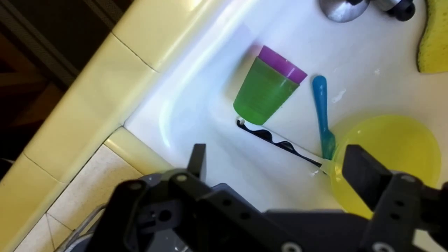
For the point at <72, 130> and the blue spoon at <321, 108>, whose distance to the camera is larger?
blue spoon at <321, 108>
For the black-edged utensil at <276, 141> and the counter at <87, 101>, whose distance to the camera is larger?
black-edged utensil
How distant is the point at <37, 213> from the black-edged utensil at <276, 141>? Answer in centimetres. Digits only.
34.1
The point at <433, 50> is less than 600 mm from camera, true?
yes
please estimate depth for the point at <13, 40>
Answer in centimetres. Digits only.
114.0
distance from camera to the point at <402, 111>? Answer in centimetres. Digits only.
42.7
